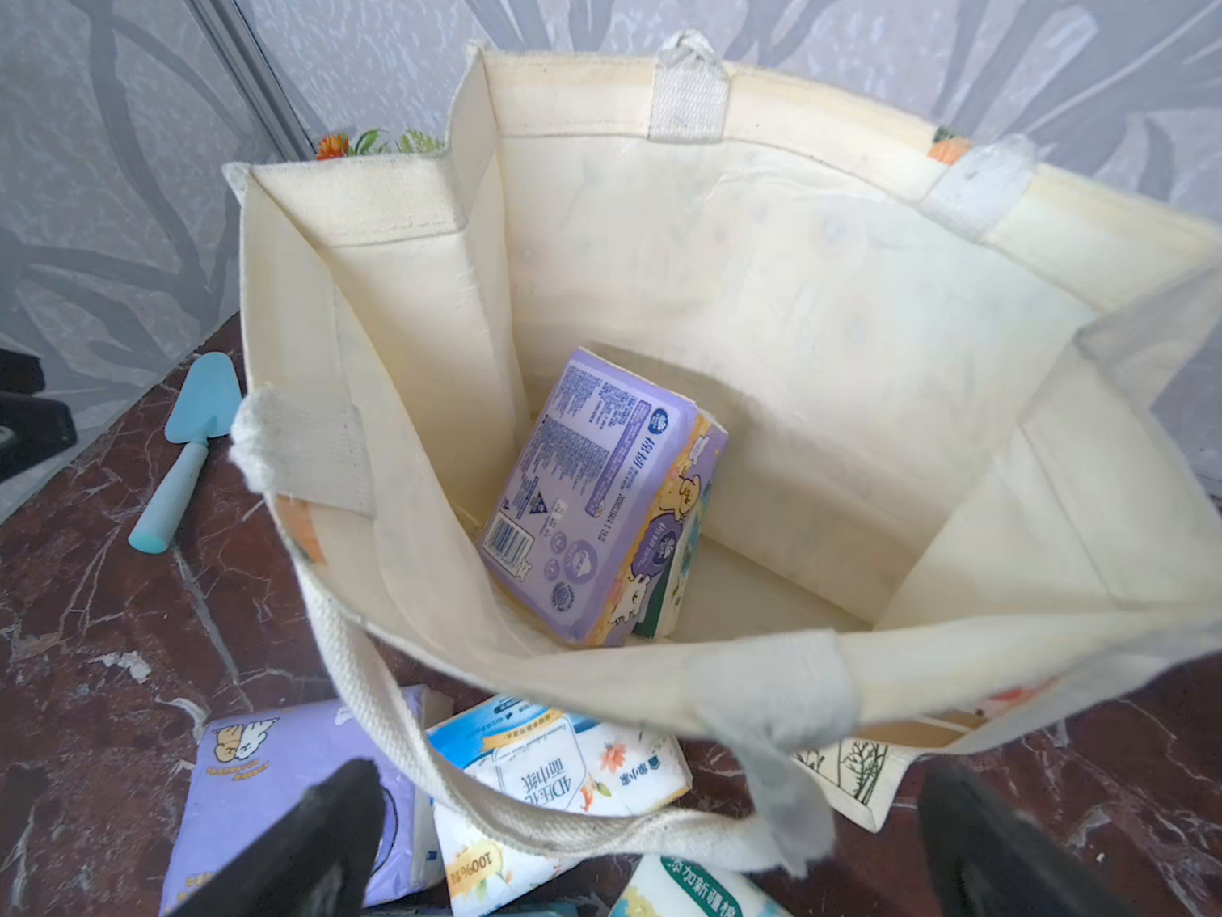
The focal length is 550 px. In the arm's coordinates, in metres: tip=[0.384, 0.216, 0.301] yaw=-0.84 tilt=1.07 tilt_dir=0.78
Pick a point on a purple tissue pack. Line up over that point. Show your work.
Purple tissue pack: at (602, 496)
Spot straight below the gripper: (681, 849)
Error right in the picture ~ -0.037 m
Error up in the picture ~ 0.146 m
Picture right, in the arm's axes = (cos(yaw), sin(yaw)) = (cos(-0.84), sin(-0.84)) = (0.667, -0.745)
Picture up, in the arm's axes = (-sin(yaw), cos(yaw)) = (0.745, 0.667)
Move = error right * picture right + error up * picture up = -0.037 * (0.667, -0.745) + 0.146 * (0.745, 0.667) = (0.084, 0.125) m
Target = tip + move = (0.384, 0.216) + (0.084, 0.125) = (0.468, 0.341) m
Length of the move = sqrt(0.084**2 + 0.125**2) = 0.151 m
Lined up already (within 0.02 m)? 0.151 >= 0.02, so no
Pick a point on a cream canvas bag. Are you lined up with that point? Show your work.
Cream canvas bag: at (812, 276)
Spot straight below the gripper: (681, 849)
Error right in the picture ~ 0.080 m
Error up in the picture ~ 0.237 m
Picture right, in the arm's axes = (cos(yaw), sin(yaw)) = (cos(-0.84), sin(-0.84)) = (0.667, -0.745)
Picture up, in the arm's axes = (-sin(yaw), cos(yaw)) = (0.745, 0.667)
Move = error right * picture right + error up * picture up = 0.080 * (0.667, -0.745) + 0.237 * (0.745, 0.667) = (0.230, 0.098) m
Target = tip + move = (0.384, 0.216) + (0.230, 0.098) = (0.614, 0.314) m
Length of the move = sqrt(0.230**2 + 0.098**2) = 0.250 m
Lined up (within 0.02 m)? 0.250 >= 0.02, so no
